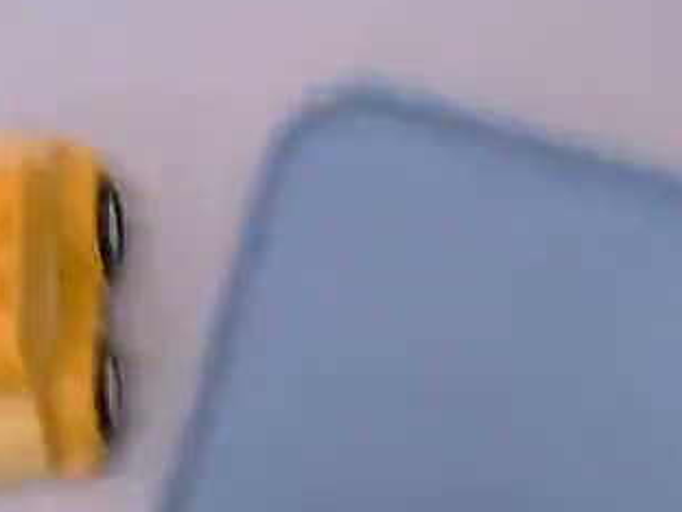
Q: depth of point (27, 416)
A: I'd say 9 inches.
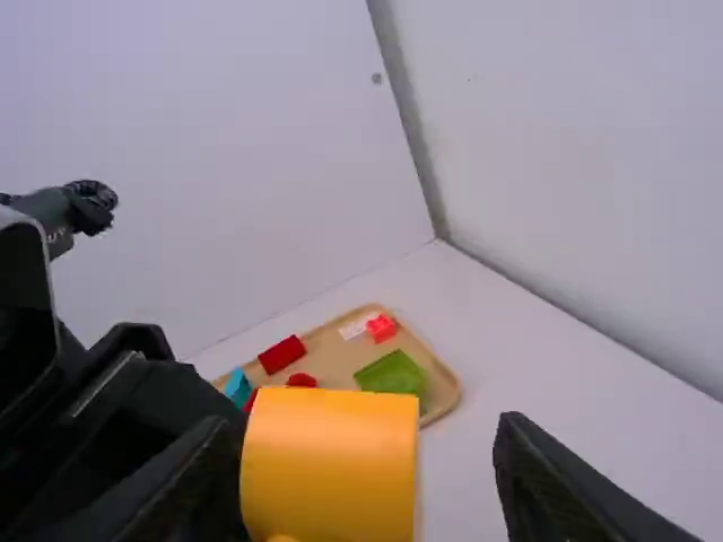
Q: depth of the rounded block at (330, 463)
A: I'd say 3 inches.
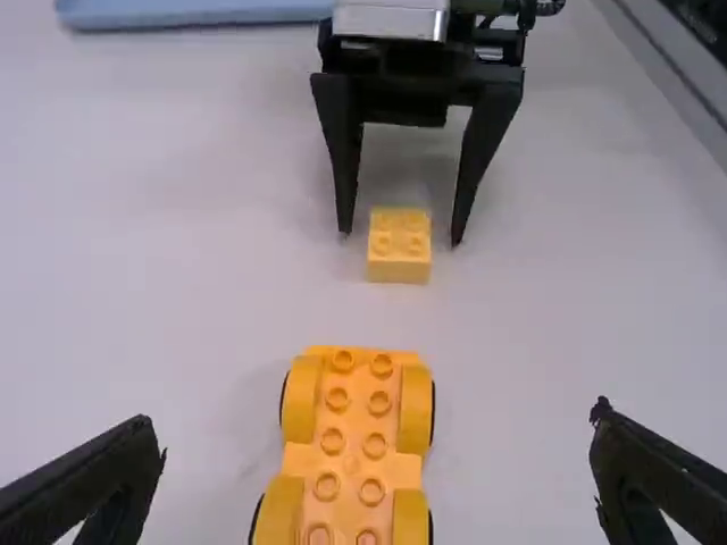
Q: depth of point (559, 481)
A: I'd say 7 inches.
